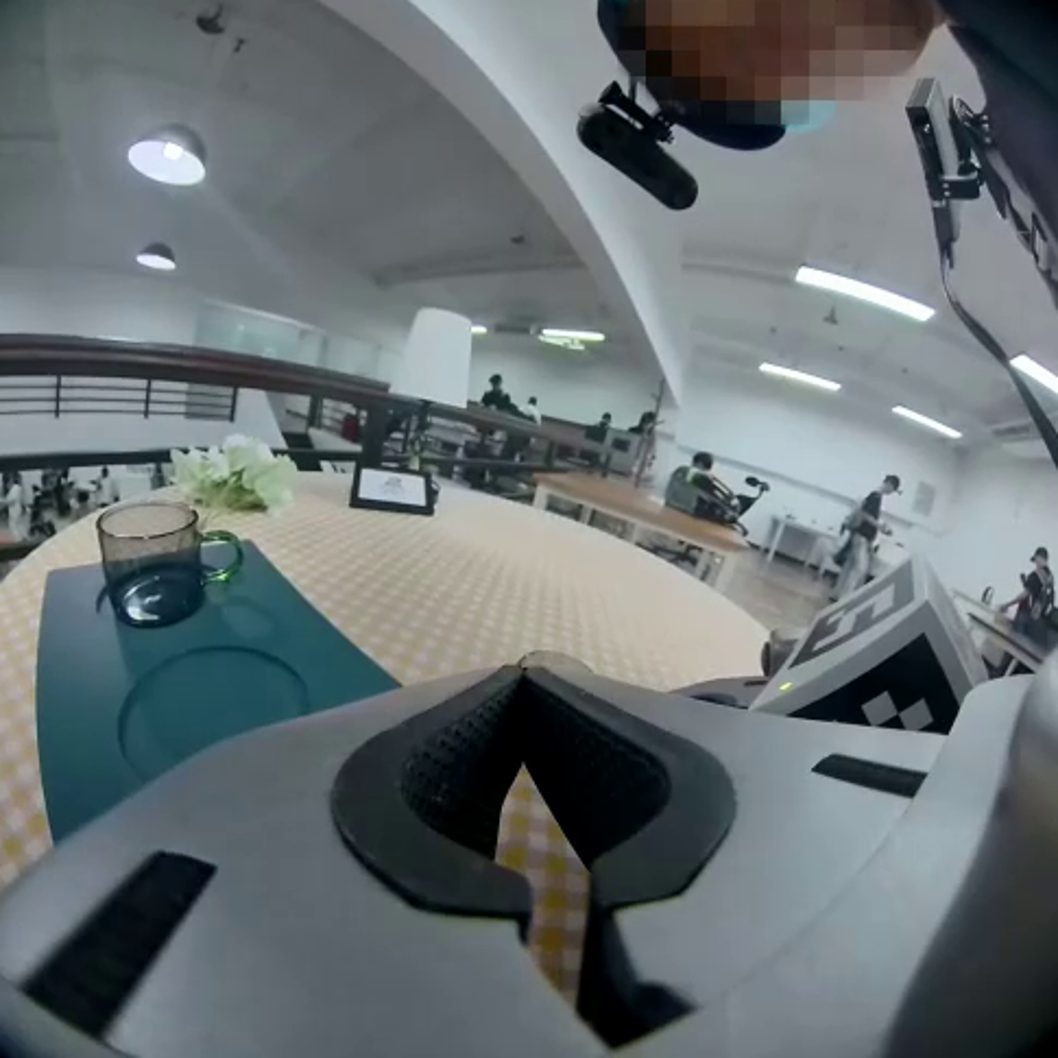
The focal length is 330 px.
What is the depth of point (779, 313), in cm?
308.2
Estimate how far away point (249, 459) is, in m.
0.370
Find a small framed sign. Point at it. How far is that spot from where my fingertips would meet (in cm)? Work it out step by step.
Where the fingertips would meet: pixel (533, 653), depth ≈ 11.0 cm
Small framed sign: pixel (387, 491), depth ≈ 56.2 cm
Forward = object depth - fingertip depth = 56.2 - 11.0 = 45.2 cm
Right of the fingertips ≈ -22.9 cm
Down from the fingertips ≈ -7.3 cm
Distance = √(forward² + right² + down²) = √(45.2² + (-22.9)² + (-7.3)²) = 51.2 cm
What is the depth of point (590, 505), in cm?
141.7
